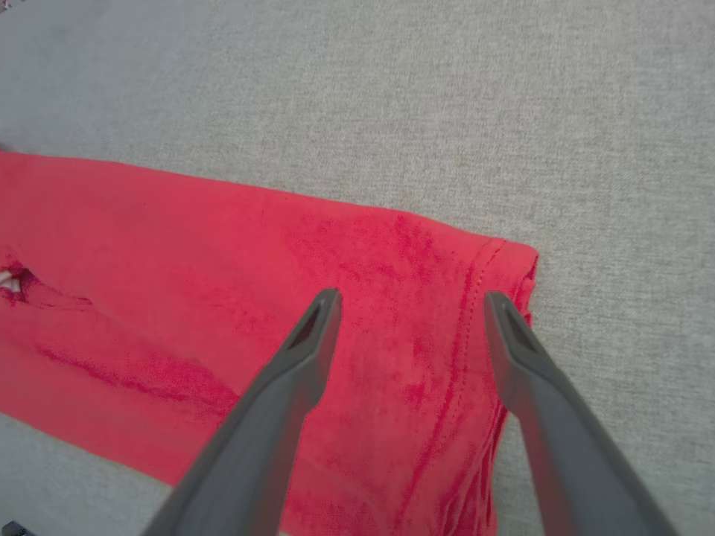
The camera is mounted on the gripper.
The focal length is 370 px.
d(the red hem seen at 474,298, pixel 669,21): 16.3 cm.
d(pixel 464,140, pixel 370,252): 6.9 cm.
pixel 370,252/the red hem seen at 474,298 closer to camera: The red hem seen at 474,298.
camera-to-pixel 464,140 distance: 16.1 cm.
